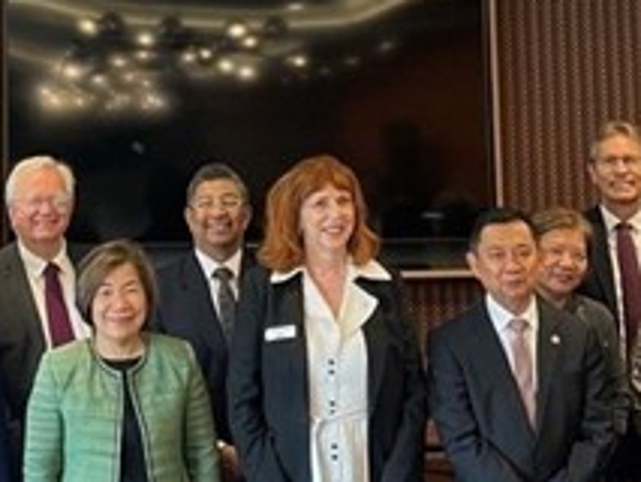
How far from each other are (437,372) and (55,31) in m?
2.73

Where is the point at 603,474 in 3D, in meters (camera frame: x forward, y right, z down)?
(3.68, 0.73, 0.60)

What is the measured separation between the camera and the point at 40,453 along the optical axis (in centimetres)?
333

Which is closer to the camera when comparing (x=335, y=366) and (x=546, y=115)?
(x=335, y=366)

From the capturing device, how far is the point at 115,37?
5687 millimetres

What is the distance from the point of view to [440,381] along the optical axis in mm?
3577

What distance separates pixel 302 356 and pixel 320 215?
35cm

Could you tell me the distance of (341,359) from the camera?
3486mm

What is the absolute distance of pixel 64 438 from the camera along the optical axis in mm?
3334

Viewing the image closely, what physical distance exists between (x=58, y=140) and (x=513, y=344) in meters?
2.64

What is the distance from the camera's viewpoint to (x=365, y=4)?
5780 mm

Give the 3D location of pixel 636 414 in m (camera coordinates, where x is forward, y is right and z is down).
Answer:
(3.68, 0.82, 0.45)

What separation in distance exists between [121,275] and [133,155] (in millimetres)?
2362

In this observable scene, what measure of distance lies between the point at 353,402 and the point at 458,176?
7.77 ft

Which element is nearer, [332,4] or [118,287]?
[118,287]

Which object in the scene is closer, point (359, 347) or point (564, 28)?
point (359, 347)

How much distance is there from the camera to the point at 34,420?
335cm

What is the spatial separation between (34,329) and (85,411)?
0.59 m

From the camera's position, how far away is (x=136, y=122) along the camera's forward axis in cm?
565

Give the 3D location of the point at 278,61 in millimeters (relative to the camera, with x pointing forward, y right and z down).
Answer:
(5731, -167, -713)

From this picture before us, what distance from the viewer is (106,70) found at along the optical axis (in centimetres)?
566
